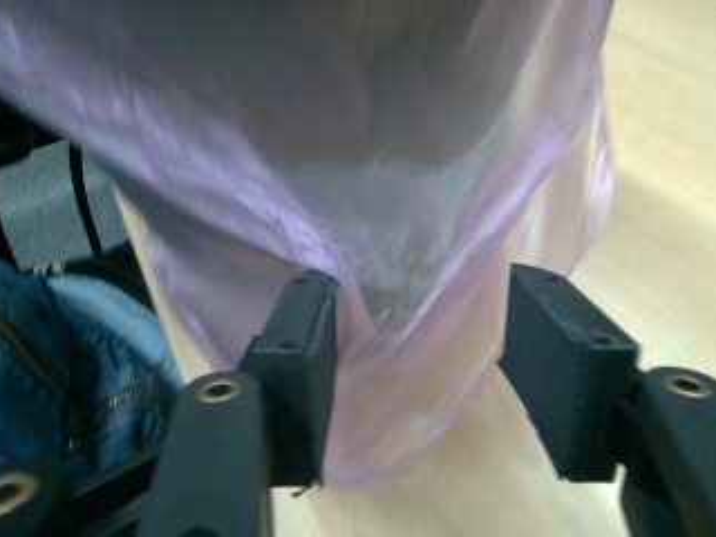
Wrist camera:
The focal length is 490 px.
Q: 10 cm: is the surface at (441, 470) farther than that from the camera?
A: yep
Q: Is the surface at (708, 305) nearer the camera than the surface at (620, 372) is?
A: nope
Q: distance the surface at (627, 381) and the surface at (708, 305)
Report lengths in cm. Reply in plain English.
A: Close to 22.0 cm.
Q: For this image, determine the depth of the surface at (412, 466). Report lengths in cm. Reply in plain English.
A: 20.7 cm, roughly.
